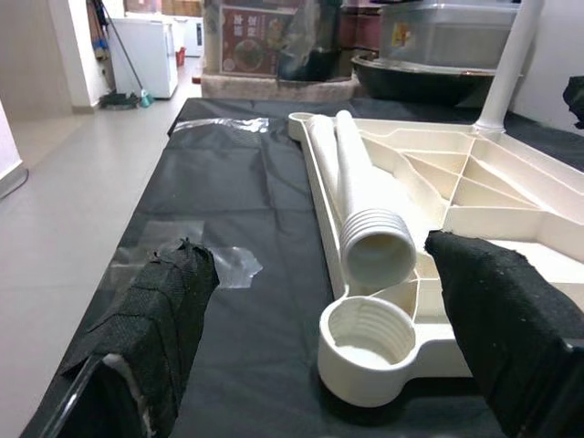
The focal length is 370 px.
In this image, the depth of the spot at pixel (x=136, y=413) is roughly 6.3 cm.
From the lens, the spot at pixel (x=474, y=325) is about 8.2 cm away.
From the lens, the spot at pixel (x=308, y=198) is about 44.1 cm away.
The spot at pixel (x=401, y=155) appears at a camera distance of 49.7 cm.
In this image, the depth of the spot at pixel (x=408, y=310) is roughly 25.0 cm.
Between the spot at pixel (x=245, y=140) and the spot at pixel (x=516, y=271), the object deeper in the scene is the spot at pixel (x=245, y=140).
